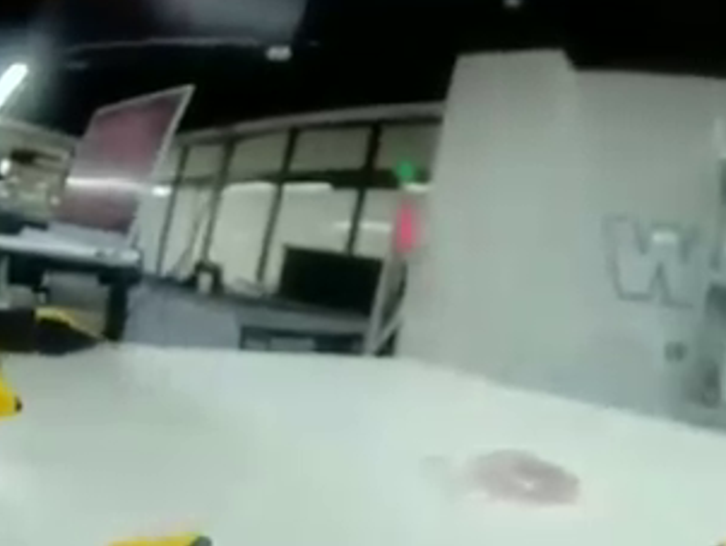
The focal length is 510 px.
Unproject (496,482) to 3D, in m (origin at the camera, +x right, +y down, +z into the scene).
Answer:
(0.104, 0.168, 0.375)

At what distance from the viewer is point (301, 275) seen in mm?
3513

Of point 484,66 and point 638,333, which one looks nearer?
point 638,333

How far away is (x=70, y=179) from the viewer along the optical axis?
0.832 meters

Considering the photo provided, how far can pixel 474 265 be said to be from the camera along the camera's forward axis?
2.901 metres

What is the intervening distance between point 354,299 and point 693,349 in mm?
1978

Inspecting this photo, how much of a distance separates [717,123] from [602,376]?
1.437m

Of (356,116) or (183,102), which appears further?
(356,116)

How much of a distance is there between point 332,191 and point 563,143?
2.076 metres

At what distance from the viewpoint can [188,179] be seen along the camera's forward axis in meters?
5.446

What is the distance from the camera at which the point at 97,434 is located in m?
0.341

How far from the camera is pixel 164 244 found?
547.9 cm

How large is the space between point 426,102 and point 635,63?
1595 mm

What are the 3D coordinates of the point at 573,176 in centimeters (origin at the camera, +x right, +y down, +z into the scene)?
(117.6, -56.5, 269.2)

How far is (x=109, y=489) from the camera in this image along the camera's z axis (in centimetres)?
26.0

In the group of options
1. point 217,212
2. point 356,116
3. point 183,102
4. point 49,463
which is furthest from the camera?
point 217,212

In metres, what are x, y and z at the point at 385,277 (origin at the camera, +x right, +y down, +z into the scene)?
(0.130, 0.028, 2.906)

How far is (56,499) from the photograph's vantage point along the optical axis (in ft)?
0.749

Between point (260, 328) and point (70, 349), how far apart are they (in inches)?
68.92

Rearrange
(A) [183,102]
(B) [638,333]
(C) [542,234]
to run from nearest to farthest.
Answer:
(A) [183,102] → (B) [638,333] → (C) [542,234]

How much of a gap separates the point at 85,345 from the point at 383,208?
11.159 ft

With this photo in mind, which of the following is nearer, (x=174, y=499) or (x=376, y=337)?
(x=174, y=499)

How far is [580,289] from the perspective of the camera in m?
2.608
